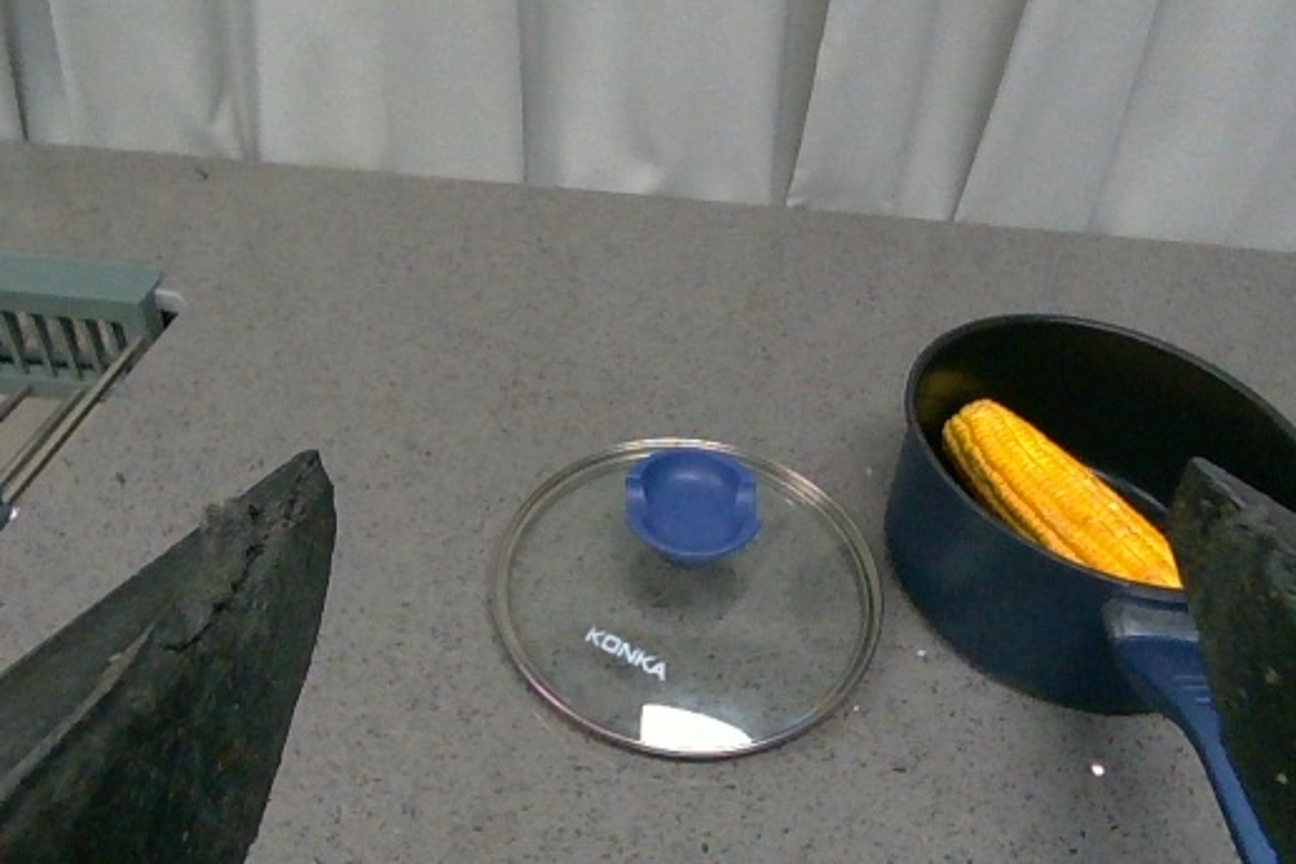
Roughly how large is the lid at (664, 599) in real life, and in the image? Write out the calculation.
Physical size ≈ 16.9 cm
Endpoints: (493, 599), (880, 599)
Size in pixels = 880 − 493 = 387 px
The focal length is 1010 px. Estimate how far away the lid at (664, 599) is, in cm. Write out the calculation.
Depth = focal length × physical size / size in pixels = 1010 × 16.9 / 387 = 44.1 cm
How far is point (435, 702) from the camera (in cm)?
38.9
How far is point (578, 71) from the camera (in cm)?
71.1
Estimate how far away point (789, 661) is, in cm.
41.4
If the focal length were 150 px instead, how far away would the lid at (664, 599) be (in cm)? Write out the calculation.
Depth = focal length × physical size / size in pixels = 150 × 16.9 / 387 = 6.6 cm
